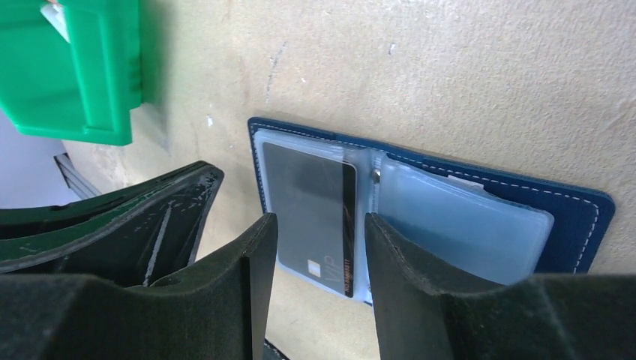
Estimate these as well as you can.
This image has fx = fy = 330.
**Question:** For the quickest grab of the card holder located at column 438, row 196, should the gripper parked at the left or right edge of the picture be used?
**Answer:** right

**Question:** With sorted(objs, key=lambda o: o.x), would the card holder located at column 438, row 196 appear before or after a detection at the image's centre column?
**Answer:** after

